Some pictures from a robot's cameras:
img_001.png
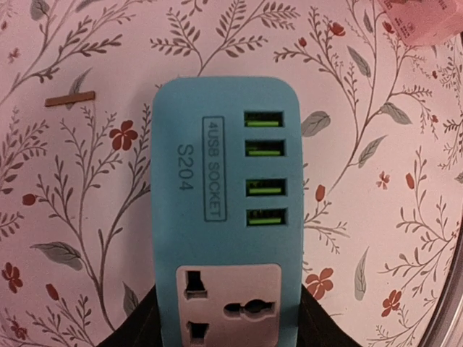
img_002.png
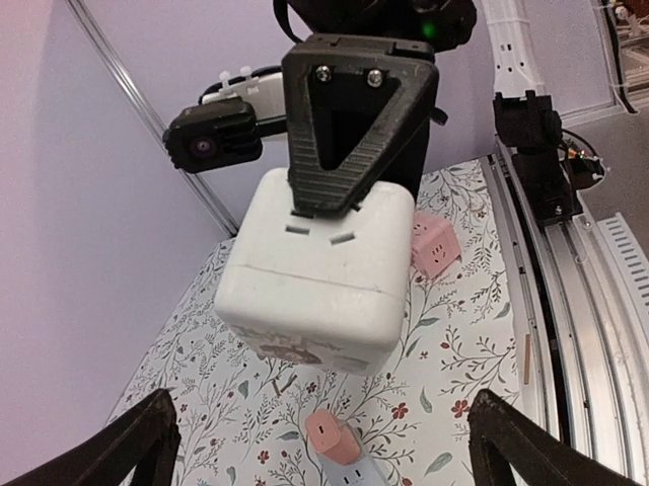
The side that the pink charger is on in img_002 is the right.
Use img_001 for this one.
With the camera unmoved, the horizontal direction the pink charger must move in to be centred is left.
